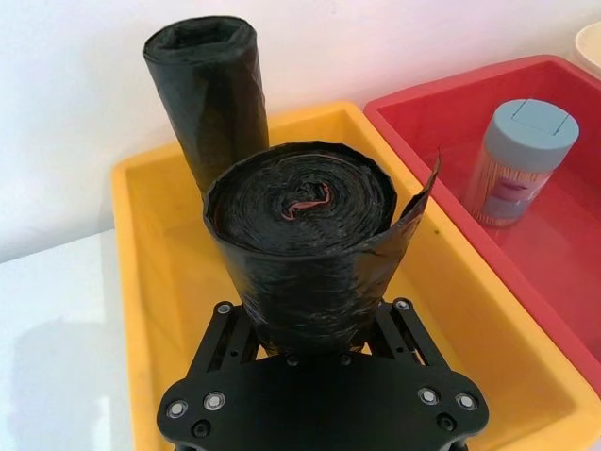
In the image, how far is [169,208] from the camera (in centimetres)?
28.3

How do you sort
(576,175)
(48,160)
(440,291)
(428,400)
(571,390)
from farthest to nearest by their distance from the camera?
(576,175) > (48,160) > (440,291) > (571,390) > (428,400)

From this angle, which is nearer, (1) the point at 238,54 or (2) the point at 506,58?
(1) the point at 238,54

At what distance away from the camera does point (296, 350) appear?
12.1 cm

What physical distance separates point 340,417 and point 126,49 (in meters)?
0.220

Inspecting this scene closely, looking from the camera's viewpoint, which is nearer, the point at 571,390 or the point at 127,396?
the point at 571,390

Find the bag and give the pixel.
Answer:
(301, 245)

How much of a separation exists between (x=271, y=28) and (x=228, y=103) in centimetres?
10.7

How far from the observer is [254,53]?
0.156 m

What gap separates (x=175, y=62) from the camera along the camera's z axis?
145 millimetres

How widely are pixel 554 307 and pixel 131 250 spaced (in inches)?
10.47

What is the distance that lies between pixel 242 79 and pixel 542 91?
0.287 metres

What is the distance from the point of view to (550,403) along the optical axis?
0.157m

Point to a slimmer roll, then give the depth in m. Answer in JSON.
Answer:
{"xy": [209, 92], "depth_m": 0.155}

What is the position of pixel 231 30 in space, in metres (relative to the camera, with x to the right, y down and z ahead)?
(-0.029, -0.083, 0.158)

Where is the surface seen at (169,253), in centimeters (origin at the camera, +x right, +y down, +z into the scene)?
(-10.0, 2.1, 28.2)

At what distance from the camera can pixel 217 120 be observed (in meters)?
0.168

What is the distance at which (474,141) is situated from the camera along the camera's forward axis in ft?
1.106

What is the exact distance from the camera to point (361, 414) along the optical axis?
0.326 ft
